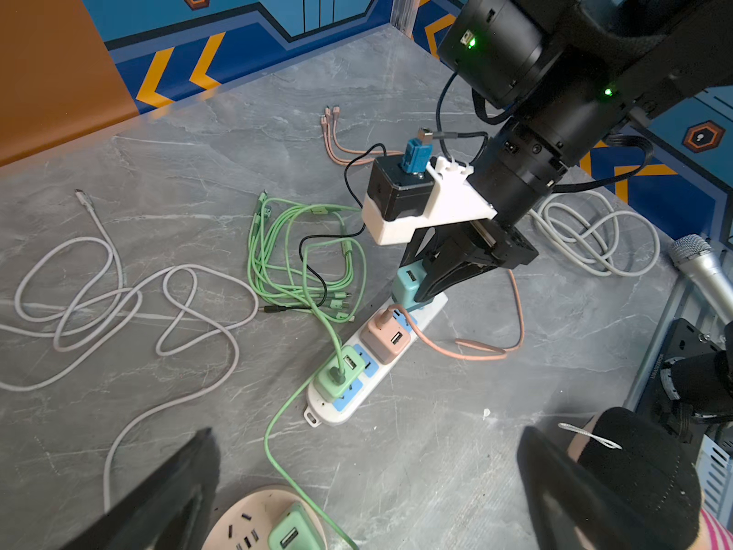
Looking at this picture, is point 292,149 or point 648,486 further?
point 292,149

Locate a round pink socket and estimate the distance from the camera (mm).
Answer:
(236, 511), 253 mm

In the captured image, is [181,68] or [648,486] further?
[181,68]

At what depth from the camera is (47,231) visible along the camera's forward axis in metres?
0.36

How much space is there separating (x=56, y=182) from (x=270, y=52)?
0.39 metres

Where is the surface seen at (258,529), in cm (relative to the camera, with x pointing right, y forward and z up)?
(-8.6, 25.1, -19.0)

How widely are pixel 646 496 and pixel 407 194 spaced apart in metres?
0.31

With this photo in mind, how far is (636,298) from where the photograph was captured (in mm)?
452

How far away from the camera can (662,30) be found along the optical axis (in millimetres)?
148

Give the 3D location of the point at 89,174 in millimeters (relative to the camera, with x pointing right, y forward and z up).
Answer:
(-354, 396, 121)

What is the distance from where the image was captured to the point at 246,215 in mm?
405

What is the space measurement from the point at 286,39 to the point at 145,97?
263mm

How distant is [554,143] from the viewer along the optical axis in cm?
20.2

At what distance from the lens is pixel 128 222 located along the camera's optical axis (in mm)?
375

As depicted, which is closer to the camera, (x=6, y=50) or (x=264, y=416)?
(x=264, y=416)

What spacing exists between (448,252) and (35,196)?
1.587 feet

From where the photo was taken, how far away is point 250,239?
38.1 cm

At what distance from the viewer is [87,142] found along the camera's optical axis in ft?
1.36

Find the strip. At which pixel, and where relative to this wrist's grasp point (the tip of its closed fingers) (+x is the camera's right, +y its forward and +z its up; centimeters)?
(346,404), offset (-2.0, 20.6, -6.8)
